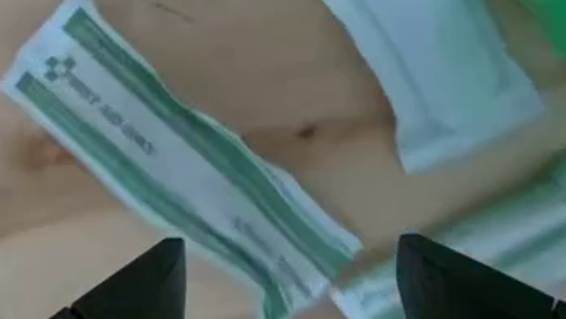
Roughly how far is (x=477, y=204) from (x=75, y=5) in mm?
98

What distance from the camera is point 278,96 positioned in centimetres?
11.2

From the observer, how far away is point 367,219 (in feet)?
0.416

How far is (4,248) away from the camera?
0.395 feet

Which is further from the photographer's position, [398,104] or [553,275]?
[553,275]

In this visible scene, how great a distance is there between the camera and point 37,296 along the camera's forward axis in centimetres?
12.7

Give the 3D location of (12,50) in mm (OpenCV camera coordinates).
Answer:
(-54, -22, 103)

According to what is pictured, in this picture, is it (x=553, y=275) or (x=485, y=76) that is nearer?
(x=485, y=76)

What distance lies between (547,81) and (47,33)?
0.339ft

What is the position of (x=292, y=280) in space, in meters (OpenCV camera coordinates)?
(0.002, 0.029, 0.128)

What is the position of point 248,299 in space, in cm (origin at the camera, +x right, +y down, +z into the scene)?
(-0.9, 3.5, 13.2)

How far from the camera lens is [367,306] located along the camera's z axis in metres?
0.134

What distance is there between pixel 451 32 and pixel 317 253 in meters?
0.057

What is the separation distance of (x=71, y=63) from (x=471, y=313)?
85 millimetres

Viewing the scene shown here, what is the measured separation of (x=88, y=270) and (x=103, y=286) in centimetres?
5.0

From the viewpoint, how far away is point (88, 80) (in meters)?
0.106

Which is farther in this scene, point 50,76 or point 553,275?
point 553,275

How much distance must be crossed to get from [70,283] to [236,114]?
0.059 m

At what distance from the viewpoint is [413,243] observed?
102mm

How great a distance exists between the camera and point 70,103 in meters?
0.107

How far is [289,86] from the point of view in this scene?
0.367 feet
